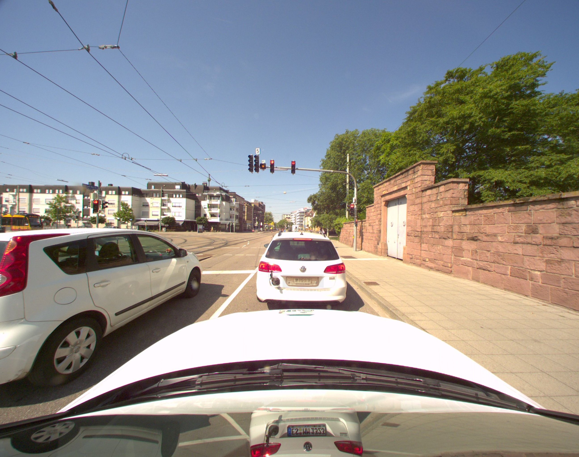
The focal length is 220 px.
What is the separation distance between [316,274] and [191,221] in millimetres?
73609

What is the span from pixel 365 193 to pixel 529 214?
1559 cm

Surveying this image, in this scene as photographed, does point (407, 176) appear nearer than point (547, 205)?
No

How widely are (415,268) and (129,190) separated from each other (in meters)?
75.2

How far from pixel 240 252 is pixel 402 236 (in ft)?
29.8

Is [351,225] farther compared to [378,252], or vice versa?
[351,225]

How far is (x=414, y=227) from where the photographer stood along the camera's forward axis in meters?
8.33

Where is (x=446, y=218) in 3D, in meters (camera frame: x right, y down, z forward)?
(4.64, -0.26, 6.57)

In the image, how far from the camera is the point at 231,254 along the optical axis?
12554 millimetres

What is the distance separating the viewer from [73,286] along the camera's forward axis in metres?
2.24

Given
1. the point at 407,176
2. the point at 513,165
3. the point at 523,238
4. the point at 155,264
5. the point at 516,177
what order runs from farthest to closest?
the point at 513,165
the point at 516,177
the point at 407,176
the point at 523,238
the point at 155,264

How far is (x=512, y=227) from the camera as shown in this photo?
183 inches

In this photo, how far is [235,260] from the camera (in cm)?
998

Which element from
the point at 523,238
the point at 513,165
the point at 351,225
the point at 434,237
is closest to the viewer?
the point at 523,238

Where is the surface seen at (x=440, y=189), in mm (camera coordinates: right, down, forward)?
(4661, -1185, 6879)

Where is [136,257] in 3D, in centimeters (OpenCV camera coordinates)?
(-233, 44, 321)

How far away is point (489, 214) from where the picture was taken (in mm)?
5160

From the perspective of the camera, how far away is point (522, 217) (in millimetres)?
4428

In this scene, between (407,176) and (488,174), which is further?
(488,174)

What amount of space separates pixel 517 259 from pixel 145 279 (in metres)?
7.01

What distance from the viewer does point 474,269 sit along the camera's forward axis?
561 centimetres

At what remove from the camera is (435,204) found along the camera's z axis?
7114 millimetres

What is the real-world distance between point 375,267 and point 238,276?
189 inches
